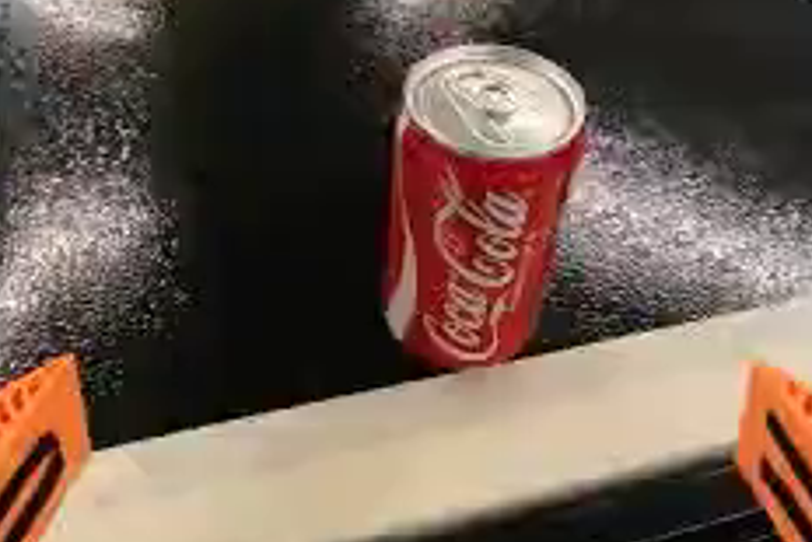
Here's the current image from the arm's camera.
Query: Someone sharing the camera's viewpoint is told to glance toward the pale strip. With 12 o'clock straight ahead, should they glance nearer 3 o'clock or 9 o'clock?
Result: 9 o'clock
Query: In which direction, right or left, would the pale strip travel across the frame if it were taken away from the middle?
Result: left
